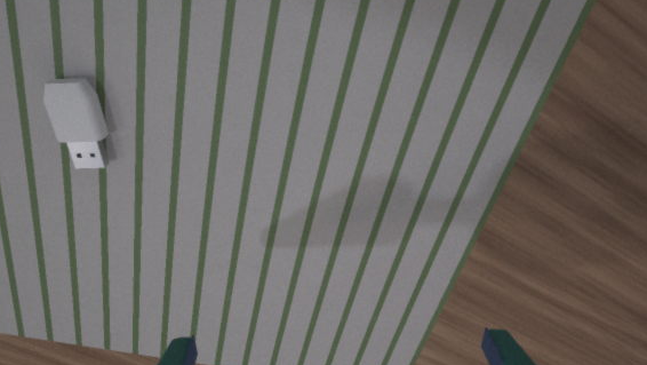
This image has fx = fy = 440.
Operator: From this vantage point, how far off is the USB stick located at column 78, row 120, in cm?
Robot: about 15.6 cm
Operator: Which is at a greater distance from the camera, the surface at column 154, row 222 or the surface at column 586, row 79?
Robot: the surface at column 154, row 222
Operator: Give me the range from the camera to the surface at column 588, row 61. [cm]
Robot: about 15.8 cm
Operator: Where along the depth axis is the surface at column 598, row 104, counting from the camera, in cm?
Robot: about 16.5 cm
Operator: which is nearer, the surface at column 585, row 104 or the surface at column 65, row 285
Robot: the surface at column 585, row 104
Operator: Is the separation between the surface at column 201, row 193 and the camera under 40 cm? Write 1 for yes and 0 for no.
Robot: 1
